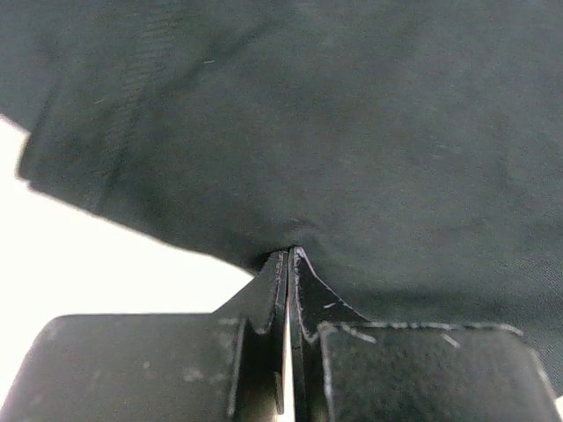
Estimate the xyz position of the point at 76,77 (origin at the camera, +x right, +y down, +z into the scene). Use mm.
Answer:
(-84, -54, 137)

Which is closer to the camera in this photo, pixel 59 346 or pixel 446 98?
pixel 59 346

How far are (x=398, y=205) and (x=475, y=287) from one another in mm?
53

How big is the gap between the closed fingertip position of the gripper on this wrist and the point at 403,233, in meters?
0.052

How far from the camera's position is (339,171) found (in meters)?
0.148

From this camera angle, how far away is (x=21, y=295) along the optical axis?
0.597 feet

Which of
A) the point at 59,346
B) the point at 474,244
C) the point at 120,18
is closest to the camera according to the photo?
the point at 59,346

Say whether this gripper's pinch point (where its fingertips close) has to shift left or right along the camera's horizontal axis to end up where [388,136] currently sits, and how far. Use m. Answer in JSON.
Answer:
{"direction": "right", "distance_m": 0.042}

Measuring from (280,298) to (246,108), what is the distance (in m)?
0.087

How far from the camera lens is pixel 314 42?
13.5 cm

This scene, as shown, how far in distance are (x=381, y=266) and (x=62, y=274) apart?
0.159m

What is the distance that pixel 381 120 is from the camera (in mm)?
143

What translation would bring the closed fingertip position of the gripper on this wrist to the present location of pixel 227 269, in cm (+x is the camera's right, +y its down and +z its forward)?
(-2.9, 0.9, 1.5)

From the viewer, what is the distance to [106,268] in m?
0.171

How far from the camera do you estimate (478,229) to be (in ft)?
0.495

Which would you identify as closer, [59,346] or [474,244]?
[59,346]

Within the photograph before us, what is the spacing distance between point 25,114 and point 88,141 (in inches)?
1.03

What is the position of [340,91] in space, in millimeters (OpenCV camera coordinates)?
(23, -49, 141)

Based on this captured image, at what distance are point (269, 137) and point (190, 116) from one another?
35 mm

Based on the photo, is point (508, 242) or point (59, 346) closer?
point (59, 346)

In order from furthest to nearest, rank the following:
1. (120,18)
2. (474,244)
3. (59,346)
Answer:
(474,244) → (120,18) → (59,346)

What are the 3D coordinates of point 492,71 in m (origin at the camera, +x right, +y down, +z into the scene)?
(0.082, -0.055, 0.135)

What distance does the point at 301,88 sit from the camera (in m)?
0.142

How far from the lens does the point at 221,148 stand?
0.484 feet

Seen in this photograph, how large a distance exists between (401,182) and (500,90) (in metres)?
0.053

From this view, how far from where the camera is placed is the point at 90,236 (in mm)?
166

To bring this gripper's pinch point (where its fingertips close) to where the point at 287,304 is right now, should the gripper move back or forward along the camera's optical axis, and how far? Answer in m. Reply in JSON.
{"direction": "back", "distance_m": 0.060}
